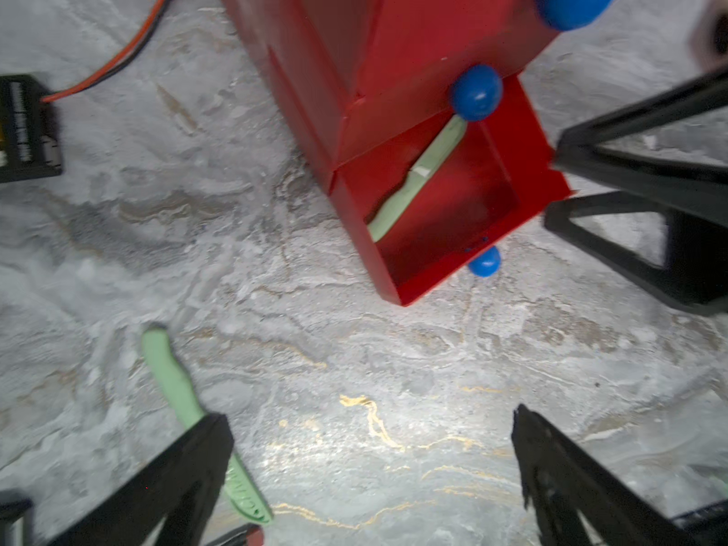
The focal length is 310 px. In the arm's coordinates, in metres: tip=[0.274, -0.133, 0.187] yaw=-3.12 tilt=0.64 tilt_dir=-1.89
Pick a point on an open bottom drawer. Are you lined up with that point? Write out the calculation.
Open bottom drawer: at (464, 203)
Where the gripper would land if it went straight down: (326, 346)
Error right in the image ~ 0.135 m
Error up in the image ~ 0.128 m
Image right, in the arm's axes = (cos(yaw), sin(yaw)) = (cos(-3.12), sin(-3.12)) = (-1.000, -0.022)
Image up, in the arm's axes = (-sin(yaw), cos(yaw)) = (0.022, -1.000)
Move = error right * image right + error up * image up = 0.135 * (-1.000, -0.022) + 0.128 * (0.022, -1.000) = (-0.132, -0.131) m
Target = tip + move = (0.274, -0.133) + (-0.132, -0.131) = (0.142, -0.264) m
Distance to move = sqrt((-0.132)**2 + (-0.131)**2) = 0.186 m
Lined up (within 0.02 m)? 0.186 >= 0.02, so no
